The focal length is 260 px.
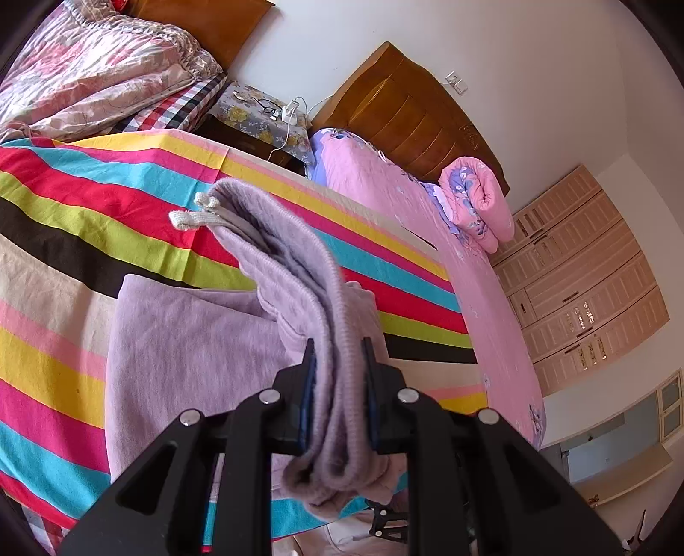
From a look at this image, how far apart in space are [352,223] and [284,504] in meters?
0.506

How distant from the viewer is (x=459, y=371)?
0.554 meters

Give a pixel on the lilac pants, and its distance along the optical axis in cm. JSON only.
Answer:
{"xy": [197, 350], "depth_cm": 21.2}

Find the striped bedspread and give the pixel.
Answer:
(64, 239)

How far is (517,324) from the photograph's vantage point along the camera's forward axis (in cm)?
167.3

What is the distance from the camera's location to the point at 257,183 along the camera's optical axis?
0.420 m

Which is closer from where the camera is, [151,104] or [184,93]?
[151,104]

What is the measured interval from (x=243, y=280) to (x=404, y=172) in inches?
58.00

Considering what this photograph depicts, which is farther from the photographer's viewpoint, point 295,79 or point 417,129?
point 417,129

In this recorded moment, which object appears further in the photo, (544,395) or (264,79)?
(544,395)

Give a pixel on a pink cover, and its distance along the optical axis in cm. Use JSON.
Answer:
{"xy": [410, 213], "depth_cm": 118.5}

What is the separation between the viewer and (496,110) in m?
1.409

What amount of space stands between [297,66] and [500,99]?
143.5 centimetres

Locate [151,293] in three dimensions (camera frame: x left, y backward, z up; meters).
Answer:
(0.181, -0.206, -0.013)

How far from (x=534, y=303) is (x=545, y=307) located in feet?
0.452

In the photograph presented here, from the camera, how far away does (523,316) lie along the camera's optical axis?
7.372ft

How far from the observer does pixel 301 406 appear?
7.6 cm

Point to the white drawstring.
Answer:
[187, 218]

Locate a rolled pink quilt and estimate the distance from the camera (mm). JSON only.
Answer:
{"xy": [478, 200], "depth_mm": 1411}

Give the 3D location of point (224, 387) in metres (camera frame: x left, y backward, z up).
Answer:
(0.104, -0.207, -0.096)

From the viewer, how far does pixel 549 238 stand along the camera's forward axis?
2.128m

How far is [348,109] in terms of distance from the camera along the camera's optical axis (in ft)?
4.104
